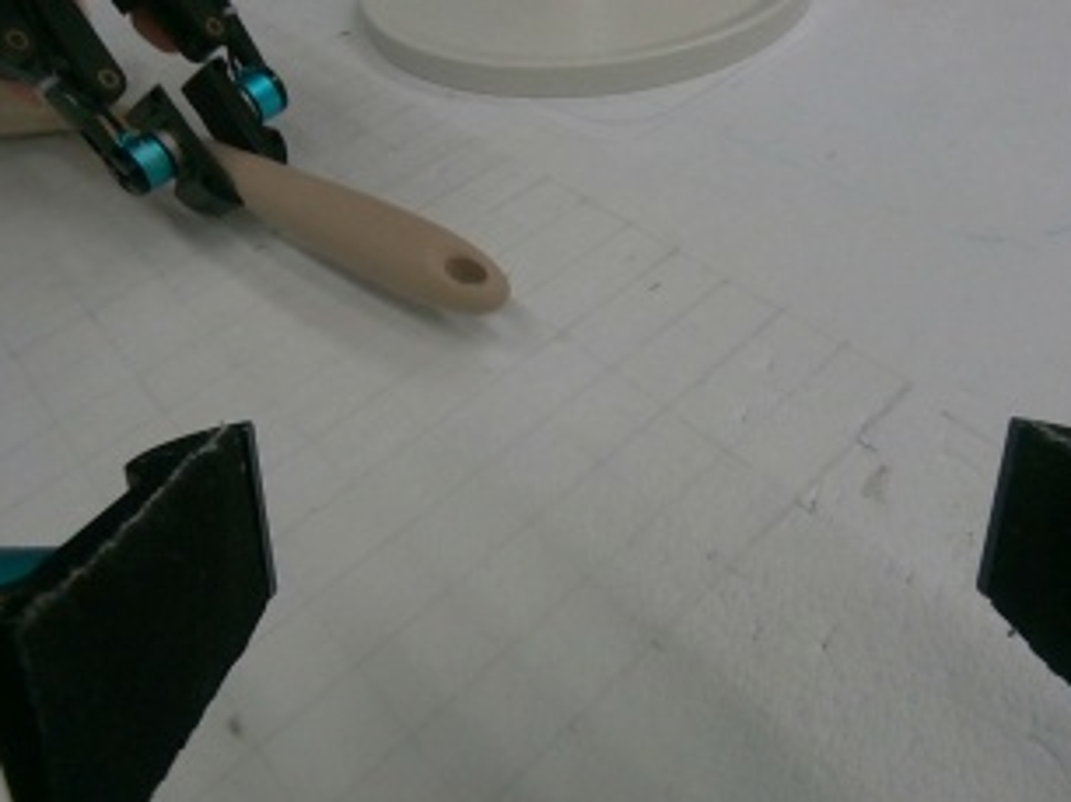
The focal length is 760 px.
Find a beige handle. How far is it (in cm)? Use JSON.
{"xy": [365, 236], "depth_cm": 21.3}
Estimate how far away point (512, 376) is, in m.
0.202
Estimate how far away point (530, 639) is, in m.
0.155
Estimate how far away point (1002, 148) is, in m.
0.245
